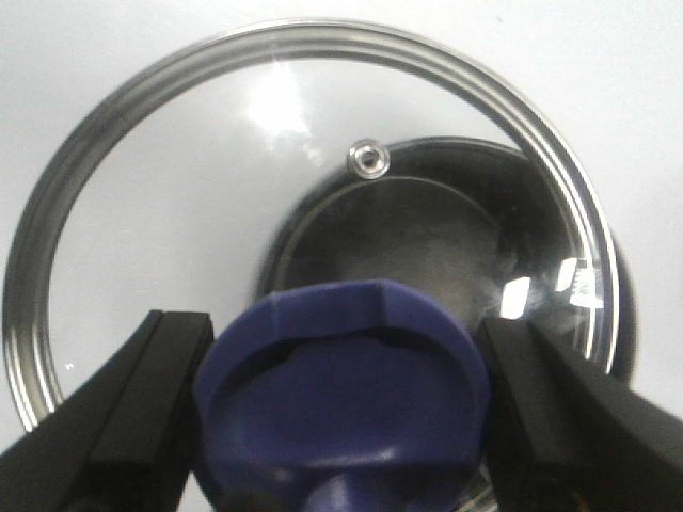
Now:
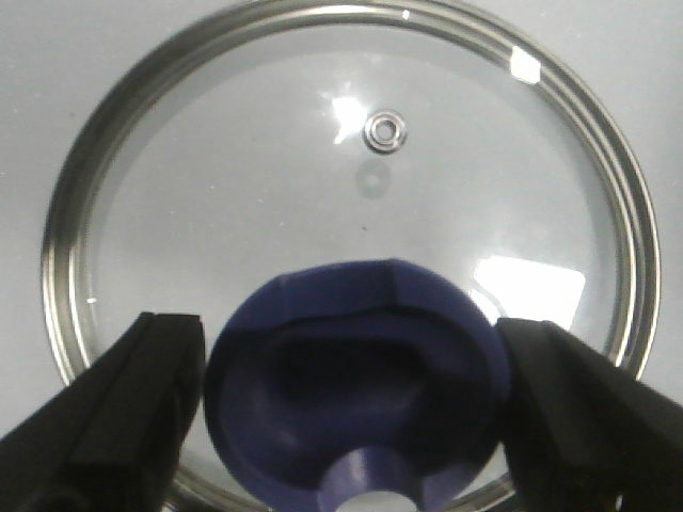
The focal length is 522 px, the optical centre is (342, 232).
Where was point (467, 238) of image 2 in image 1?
[75, 349]
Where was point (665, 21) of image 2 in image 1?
[144, 222]
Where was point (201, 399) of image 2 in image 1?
on the gripper
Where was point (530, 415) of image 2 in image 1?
on the gripper
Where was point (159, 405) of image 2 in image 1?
on the gripper
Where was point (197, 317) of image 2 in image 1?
on the gripper
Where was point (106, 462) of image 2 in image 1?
on the gripper
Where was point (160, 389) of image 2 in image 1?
on the gripper
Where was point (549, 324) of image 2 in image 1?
on the gripper
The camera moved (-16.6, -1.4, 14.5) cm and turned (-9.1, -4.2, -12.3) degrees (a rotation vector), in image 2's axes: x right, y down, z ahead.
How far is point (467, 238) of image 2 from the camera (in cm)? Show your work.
Same point in image 1: (75, 349)
Lens distortion: small
Corrected for the turn = (75, 349) rotated by (9.1, 4.2, 12.3) degrees = (116, 210)
Parallax in x = 116 - 467 = -351 px
Pixels from centre = 116 - 342 = -226 px
Depth = (focal length * move right - pixels from centre * move ahead) / parallax = (522 * (-16.6) - (-226) * 14.5) / (-351) = (-8665.2 - (-3277)) / (-351) = -5388.2 / (-351) = 15.4 cm
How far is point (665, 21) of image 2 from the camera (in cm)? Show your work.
Same point in image 1: (144, 222)
Lens distortion: small
Corrected for the turn = (144, 222) rotated by (9.1, 4.2, 12.3) degrees = (198, 102)
Parallax in x = 198 - 665 = -467 px
Pixels from centre = 198 - 342 = -144 px
Depth = (focal length * move right - pixels from centre * move ahead) / parallax = (522 * (-16.6) - (-144) * 14.5) / (-467) = (-8665.2 - (-2088)) / (-467) = -6577.2 / (-467) = 14.1 cm
